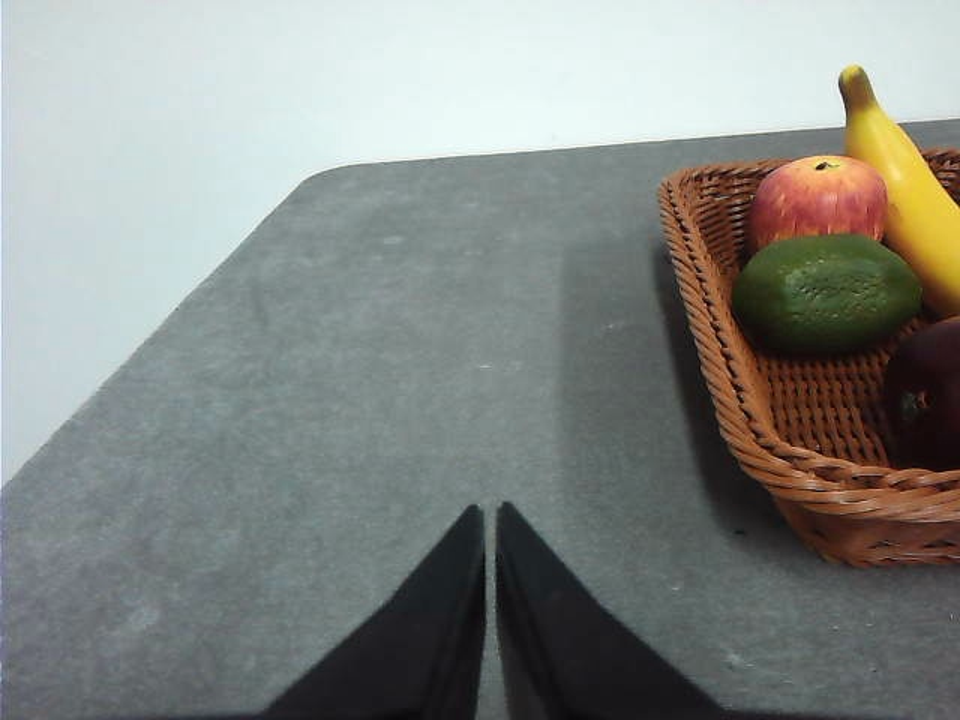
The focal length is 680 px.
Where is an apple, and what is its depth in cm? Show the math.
Position in the image: (818, 198)
Edges: (751, 208), (886, 193)
Size in the image = √((886 - 751)² + (208 - 193)²) = 136 px
True size ≈ 7.4 cm
Depth = focal length × true size / size in the image = 680 × 7.4 / 136 = 37.0 cm
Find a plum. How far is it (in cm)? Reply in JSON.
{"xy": [927, 393], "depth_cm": 26.8}
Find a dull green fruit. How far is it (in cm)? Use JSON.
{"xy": [825, 293], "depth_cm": 32.8}
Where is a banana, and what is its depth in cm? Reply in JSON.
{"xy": [900, 180], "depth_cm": 36.9}
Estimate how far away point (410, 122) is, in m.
0.759
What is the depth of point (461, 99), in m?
0.743
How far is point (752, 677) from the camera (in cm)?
22.9
